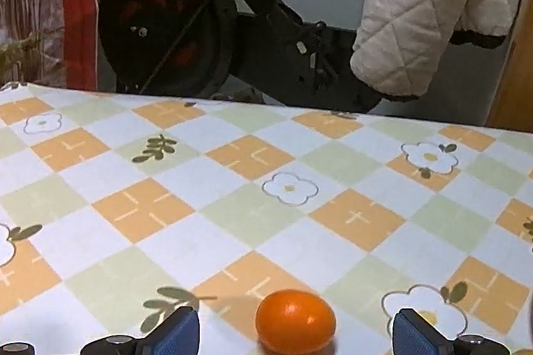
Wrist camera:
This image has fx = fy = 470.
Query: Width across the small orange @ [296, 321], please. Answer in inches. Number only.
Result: 1.6
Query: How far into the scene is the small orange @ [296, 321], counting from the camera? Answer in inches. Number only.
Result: 9.1
